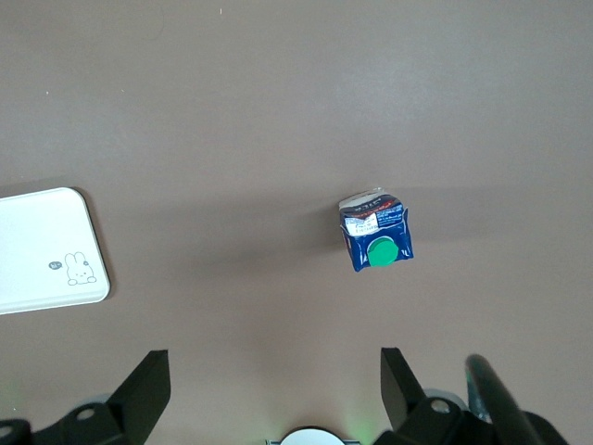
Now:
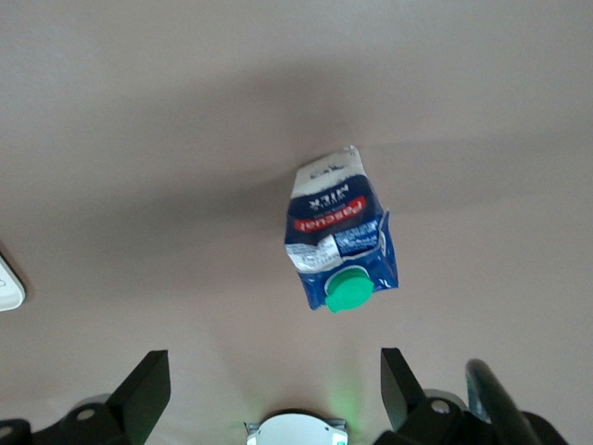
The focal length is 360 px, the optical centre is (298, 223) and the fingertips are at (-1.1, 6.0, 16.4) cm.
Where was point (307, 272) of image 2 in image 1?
[357, 235]
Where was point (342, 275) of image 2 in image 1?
[379, 240]
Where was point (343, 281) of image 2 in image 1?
[380, 242]
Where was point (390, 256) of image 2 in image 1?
[408, 238]
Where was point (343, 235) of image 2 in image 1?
[381, 213]
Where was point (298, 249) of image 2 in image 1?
[353, 221]
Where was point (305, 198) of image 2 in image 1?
[350, 208]
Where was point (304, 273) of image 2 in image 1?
[355, 236]
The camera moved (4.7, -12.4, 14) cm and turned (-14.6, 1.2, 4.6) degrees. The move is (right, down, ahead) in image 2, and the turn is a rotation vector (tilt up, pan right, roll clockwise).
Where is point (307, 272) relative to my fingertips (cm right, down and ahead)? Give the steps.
Match in image 1: (357, 235)
Lens distortion: small
With the camera's turn undone = (357, 235) rotated by (14.6, -1.2, -4.6) degrees = (348, 137)
Disparity in y = 137 − 272 = -135 px
Pixels from centre = 137 − 223 = -86 px
Depth = (focal length × move down − pixels from centre × move ahead) ÷ disparity = (360 × (-12.4) − (-86) × 14) ÷ (-135) = (-4464 − (-1204)) ÷ (-135) = -3260 ÷ (-135) = 24.1 cm
Right of the camera = (x − centre x) × depth ÷ focal length = (307 − 298) × 24.1 ÷ 360 = 0.6 cm
Down from the camera = (y − centre y) × depth ÷ focal length = (272 − 223) × 24.1 ÷ 360 = 3.3 cm
From the fingertips = (right, down, depth) − fingertips = (0.6, 3.3, 24.1) − (-1.1, 6.0, 16.4) = (1.7, -2.7, 7.7) cm
If I closed now, would that point be between the fingertips? no
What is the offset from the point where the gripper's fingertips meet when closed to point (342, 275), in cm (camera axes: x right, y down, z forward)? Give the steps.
Match in image 1: (379, 240)
Lens distortion: small
With the camera's turn undone = (379, 240) rotated by (14.6, -1.2, -4.6) degrees = (370, 141)
Disparity in y = 141 − 275 = -134 px
Pixels from centre = 141 − 223 = -82 px
Depth = (focal length × move down − pixels from centre × move ahead) ÷ disparity = (360 × (-12.4) − (-82) × 14) ÷ (-134) = (-4464 − (-1148)) ÷ (-134) = -3316 ÷ (-134) = 24.7 cm
Right of the camera = (x − centre x) × depth ÷ focal length = (342 − 298) × 24.7 ÷ 360 = 3.0 cm
Down from the camera = (y − centre y) × depth ÷ focal length = (275 − 223) × 24.7 ÷ 360 = 3.6 cm
From the fingertips = (right, down, depth) − fingertips = (3.0, 3.6, 24.7) − (-1.1, 6.0, 16.4) = (4.1, -2.4, 8.3) cm
If I closed now, would that point be between the fingertips? no
